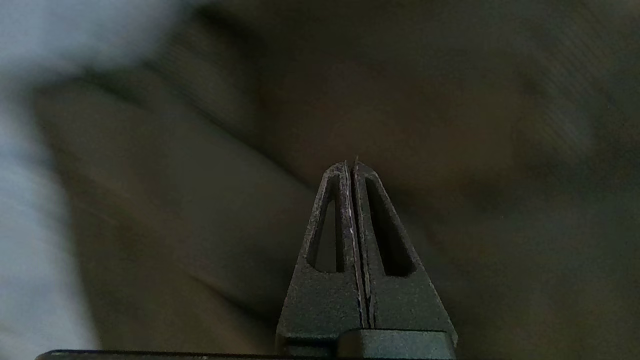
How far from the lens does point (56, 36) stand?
0.190 metres

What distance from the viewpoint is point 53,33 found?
19.0 cm

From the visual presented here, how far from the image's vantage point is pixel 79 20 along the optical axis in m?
0.187

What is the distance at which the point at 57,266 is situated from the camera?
0.213 meters

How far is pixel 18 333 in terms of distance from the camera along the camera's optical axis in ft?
0.733

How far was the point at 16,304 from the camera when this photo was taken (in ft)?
0.729

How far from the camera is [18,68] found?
0.195 meters

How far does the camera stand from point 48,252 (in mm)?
212

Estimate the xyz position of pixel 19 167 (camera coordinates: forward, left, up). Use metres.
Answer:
(0.206, 0.190, 0.011)

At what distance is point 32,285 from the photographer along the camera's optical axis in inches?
8.62

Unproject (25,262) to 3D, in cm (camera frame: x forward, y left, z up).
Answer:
(21.7, 19.6, -5.2)

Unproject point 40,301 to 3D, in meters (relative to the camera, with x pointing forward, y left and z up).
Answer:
(0.219, 0.188, -0.079)
